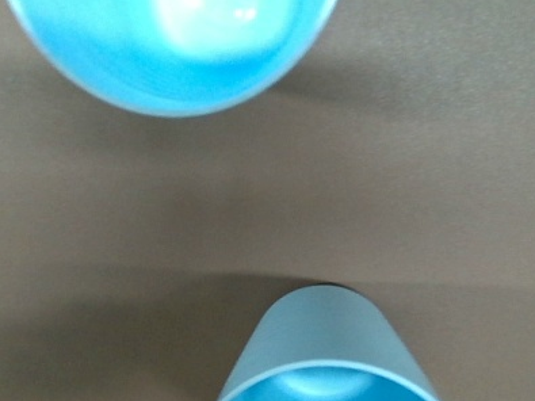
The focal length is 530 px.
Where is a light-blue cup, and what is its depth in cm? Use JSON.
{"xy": [172, 23], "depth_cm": 18.9}
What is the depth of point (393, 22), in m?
0.18
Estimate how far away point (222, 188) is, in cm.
20.9
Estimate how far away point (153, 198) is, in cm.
21.3
